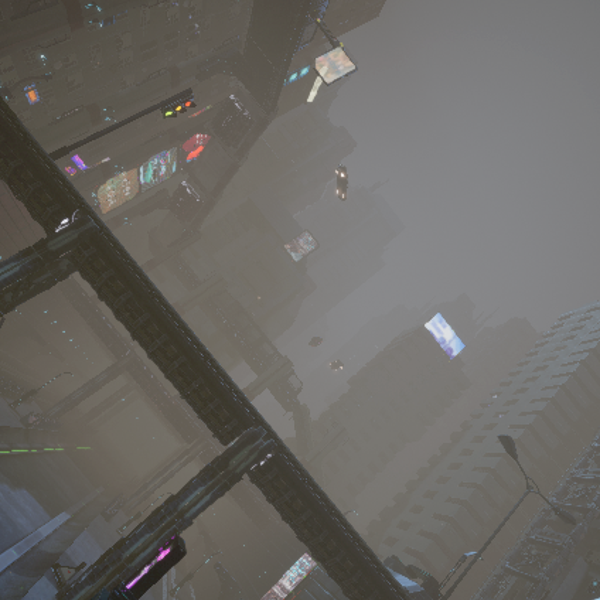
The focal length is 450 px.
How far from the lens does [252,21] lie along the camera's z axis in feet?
155

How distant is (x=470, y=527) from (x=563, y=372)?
29.3 metres

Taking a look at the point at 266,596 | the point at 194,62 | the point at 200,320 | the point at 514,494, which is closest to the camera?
the point at 266,596

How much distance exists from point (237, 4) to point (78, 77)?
2038 centimetres

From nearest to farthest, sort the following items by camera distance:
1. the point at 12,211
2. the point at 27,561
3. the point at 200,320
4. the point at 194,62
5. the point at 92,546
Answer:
the point at 27,561
the point at 92,546
the point at 12,211
the point at 194,62
the point at 200,320

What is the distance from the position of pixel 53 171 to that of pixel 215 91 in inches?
1886

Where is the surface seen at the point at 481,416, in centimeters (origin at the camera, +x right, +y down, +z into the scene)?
(3077, 2000, 7372)

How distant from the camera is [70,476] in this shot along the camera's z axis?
151 ft

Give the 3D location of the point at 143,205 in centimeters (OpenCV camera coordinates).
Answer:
(-2182, -1266, 6628)

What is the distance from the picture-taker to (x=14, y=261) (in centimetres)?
2168

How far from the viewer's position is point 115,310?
22535mm

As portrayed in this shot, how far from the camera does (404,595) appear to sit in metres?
21.3

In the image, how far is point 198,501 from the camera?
22.3 m

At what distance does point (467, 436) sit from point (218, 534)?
4220cm

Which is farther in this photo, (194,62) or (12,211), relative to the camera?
(194,62)

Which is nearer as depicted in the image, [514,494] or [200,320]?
[514,494]

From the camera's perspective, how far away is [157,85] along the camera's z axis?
47.7m

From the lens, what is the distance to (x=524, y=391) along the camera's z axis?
7277cm

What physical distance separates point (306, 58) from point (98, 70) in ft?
138

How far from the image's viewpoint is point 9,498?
2768 cm

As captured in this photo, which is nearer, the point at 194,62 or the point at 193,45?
the point at 194,62

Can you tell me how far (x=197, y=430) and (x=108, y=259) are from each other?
119 ft

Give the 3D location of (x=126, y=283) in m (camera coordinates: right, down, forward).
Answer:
(-8.39, -0.63, 22.52)
